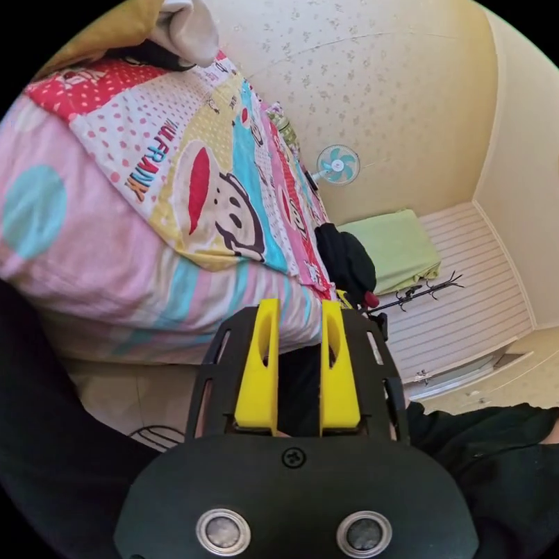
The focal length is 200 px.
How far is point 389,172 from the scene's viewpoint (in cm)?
198.6

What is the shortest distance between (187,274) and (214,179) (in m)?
0.170

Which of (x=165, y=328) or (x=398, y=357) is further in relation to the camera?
(x=398, y=357)

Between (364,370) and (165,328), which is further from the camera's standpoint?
(165,328)

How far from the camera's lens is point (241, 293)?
282mm

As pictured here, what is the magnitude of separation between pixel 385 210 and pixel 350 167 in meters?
1.246

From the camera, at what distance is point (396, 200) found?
7.750 feet

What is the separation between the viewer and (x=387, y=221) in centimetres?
247.7

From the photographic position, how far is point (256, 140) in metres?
0.671

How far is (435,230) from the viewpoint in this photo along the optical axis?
2432 millimetres

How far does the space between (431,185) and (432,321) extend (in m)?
1.946

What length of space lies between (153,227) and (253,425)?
0.195m

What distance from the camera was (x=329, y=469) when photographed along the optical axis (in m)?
0.035

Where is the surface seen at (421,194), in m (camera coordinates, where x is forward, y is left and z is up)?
(2.248, -1.997, 1.316)

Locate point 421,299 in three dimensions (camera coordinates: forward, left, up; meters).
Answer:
(2.244, -1.953, -0.231)

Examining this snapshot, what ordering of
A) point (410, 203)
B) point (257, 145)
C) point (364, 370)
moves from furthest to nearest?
point (410, 203), point (257, 145), point (364, 370)

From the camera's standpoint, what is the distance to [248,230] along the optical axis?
13.07 inches

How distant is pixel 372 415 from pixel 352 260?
0.936 meters

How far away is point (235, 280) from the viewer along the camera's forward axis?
10.86 inches

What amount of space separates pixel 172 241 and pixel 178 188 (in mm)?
72

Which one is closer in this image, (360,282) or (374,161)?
(360,282)

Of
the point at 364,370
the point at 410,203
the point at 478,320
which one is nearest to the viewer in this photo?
the point at 364,370

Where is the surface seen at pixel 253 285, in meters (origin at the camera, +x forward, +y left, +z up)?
(0.302, 0.041, -0.009)
